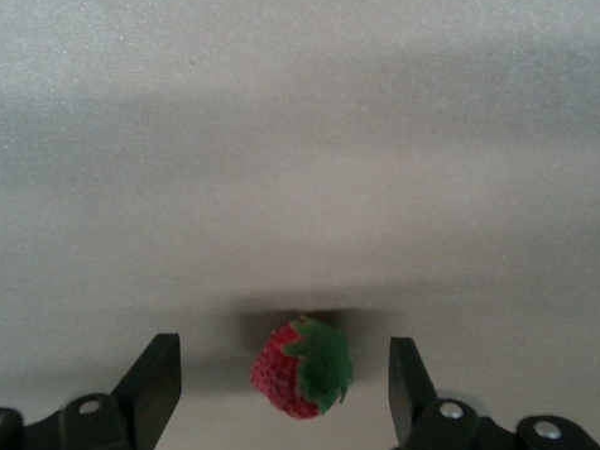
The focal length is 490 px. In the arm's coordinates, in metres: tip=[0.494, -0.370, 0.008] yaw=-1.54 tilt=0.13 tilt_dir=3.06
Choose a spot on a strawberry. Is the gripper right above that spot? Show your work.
Strawberry: at (303, 367)
Spot straight below the gripper: (283, 375)
Error right in the picture ~ 0.007 m
Error up in the picture ~ 0.009 m
Picture right, in the arm's axes = (cos(yaw), sin(yaw)) = (cos(-1.54), sin(-1.54)) = (0.031, -1.000)
Picture up, in the arm's axes = (-sin(yaw), cos(yaw)) = (1.000, 0.031)
Move = error right * picture right + error up * picture up = 0.007 * (0.031, -1.000) + 0.009 * (1.000, 0.031) = (0.009, -0.007) m
New position = tip + move = (0.494, -0.370) + (0.009, -0.007) = (0.503, -0.377) m
Length of the move = sqrt(0.009**2 + (-0.007)**2) = 0.011 m
Lined up (within 0.02 m)? 0.011 < 0.02, so yes
